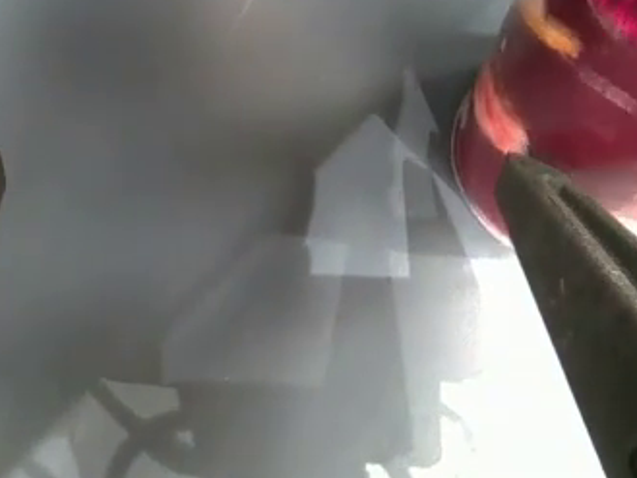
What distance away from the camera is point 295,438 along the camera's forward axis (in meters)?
0.166

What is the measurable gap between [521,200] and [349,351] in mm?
64

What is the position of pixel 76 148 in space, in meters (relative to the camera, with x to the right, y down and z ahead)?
(-0.073, -0.028, 0.184)

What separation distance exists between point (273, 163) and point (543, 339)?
0.081 m

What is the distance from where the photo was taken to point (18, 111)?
7.36 inches

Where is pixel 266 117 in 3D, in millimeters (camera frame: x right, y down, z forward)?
(-15, -35, 183)

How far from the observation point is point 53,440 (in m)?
0.168

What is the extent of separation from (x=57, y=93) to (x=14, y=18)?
0.034m

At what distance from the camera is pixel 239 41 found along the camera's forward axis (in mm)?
189

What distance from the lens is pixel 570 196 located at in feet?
0.387

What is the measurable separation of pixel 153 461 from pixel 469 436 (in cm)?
8.0

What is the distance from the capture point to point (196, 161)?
18.1cm

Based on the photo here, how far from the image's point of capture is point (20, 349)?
0.567 feet

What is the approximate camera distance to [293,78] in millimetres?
186

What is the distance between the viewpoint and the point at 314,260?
0.573 ft

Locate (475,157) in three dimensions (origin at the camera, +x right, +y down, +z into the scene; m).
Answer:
(0.037, -0.020, 0.162)

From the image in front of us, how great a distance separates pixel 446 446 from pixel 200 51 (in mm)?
128
